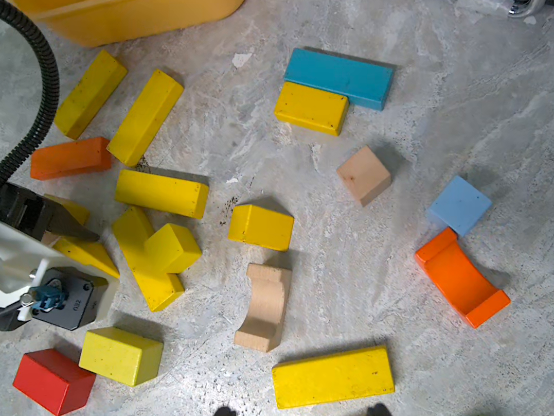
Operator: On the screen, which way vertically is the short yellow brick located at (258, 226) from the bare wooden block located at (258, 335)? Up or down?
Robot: Up.
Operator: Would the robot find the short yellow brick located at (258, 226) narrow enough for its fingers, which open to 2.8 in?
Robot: Yes.
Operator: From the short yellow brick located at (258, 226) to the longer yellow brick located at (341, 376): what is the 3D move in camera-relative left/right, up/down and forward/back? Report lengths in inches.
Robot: Right: 2.5 in; down: 4.2 in; back: 1.0 in.
